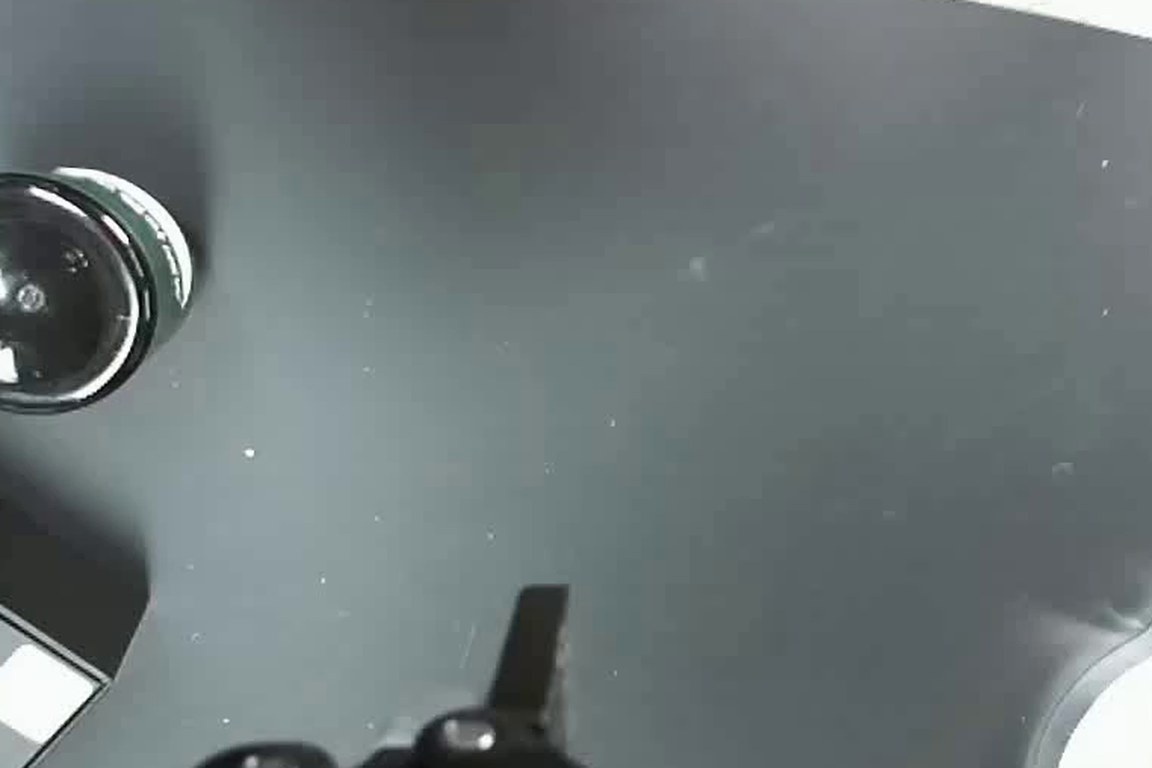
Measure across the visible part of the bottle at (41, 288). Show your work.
True size ≈ 6.2 cm
Opposite edges: (33, 173), (50, 413)
Size in pixels = √((50 - 33)² + (413 - 173)²) = 241 px
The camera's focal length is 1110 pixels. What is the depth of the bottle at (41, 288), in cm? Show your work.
Distance from the camera = focal length · true size / size in pixels = 1110 · 6.2 / 241 = 28.6 cm
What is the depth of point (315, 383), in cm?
42.6
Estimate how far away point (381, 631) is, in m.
0.46
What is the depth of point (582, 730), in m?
0.50
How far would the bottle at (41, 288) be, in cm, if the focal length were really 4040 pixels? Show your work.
Distance from the camera = focal length · true size / size in pixels = 4040 · 6.2 / 241 = 103.9 cm
